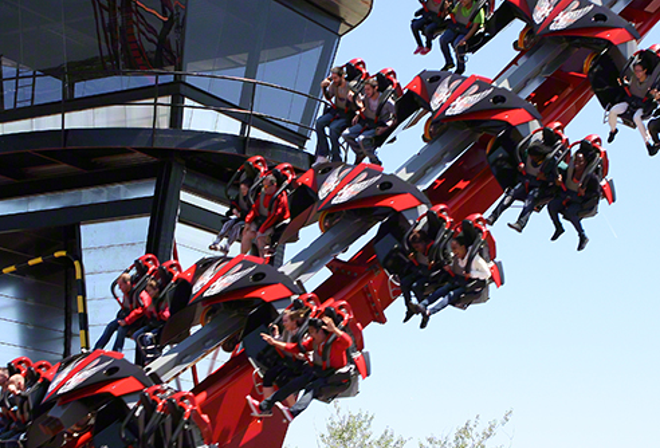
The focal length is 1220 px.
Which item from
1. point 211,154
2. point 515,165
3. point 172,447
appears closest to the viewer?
point 172,447

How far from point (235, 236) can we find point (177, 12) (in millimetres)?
6091

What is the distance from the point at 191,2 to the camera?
1623 centimetres

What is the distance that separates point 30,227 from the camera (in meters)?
17.3

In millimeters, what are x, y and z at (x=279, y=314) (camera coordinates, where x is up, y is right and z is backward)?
(-712, -395, -9606)

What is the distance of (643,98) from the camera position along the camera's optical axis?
11.6m

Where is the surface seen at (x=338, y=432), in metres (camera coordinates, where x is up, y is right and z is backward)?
(-5.65, 0.24, -33.15)

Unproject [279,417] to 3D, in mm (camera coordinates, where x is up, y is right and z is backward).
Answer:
(-1767, -459, -11155)

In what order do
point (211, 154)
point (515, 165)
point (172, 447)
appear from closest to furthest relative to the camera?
point (172, 447) < point (515, 165) < point (211, 154)

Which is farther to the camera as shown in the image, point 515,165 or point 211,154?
point 211,154

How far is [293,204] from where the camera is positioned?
10.9m

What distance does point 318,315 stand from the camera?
9.21 m

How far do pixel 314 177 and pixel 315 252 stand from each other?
2.47 feet

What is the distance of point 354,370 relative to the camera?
9.25 metres

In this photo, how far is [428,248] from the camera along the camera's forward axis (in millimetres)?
10008

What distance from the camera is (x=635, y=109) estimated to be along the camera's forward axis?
11.6 meters

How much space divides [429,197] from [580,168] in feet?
5.58

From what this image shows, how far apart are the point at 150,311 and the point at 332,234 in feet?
5.62

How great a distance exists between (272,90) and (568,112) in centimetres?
581

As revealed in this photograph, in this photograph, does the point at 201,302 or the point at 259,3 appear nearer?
the point at 201,302

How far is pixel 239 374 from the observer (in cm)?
1045

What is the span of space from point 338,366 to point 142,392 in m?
1.50

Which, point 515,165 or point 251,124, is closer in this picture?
point 515,165
